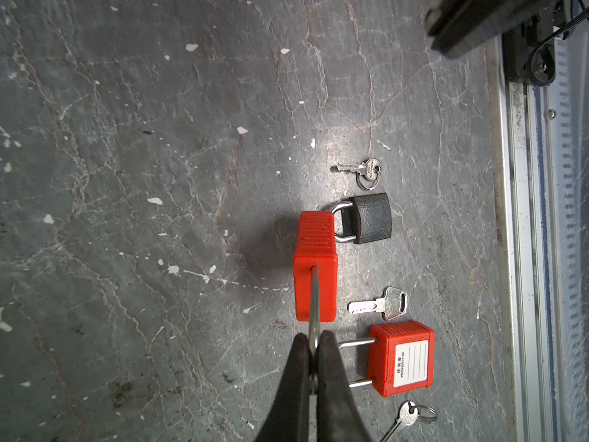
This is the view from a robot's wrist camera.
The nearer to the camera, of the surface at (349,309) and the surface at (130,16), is the surface at (130,16).
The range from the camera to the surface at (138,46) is 13.8 cm.
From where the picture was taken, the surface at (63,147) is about 13.1 cm away.
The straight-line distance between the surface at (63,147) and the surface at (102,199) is 2.9 cm.
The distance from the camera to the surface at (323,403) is 6.7 cm.
